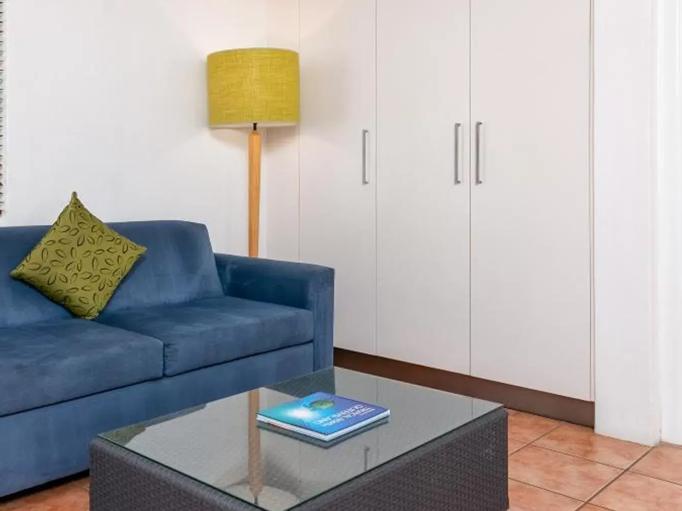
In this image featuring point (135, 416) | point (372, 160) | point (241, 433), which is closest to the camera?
point (241, 433)

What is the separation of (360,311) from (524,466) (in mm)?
1408

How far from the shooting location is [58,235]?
2.98 meters

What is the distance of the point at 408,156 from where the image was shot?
3.78 m

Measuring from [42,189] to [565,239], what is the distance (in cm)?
233

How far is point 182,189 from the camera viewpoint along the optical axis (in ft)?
13.1

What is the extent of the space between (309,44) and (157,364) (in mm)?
2229

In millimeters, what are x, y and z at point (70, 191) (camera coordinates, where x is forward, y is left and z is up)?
(3425, 1278, 303)

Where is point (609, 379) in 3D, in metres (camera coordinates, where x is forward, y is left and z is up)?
(3.19, -1.07, -0.49)

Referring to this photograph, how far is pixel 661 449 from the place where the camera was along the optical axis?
10.1 ft

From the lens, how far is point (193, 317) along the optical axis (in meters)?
3.04

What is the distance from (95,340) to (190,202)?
5.14 feet

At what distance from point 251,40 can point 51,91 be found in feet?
4.62

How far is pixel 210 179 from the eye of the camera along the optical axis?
4143mm

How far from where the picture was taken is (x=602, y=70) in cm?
308

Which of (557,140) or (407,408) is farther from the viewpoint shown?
(557,140)

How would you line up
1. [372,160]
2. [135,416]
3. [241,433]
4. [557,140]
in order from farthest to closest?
[372,160], [557,140], [135,416], [241,433]

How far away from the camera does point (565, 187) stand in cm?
327

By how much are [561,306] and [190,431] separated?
1894 millimetres

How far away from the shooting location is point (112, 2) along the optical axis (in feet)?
11.6

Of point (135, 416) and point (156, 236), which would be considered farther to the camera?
point (156, 236)

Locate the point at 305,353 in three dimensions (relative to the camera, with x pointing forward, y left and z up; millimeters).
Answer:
(3300, 163, -417)
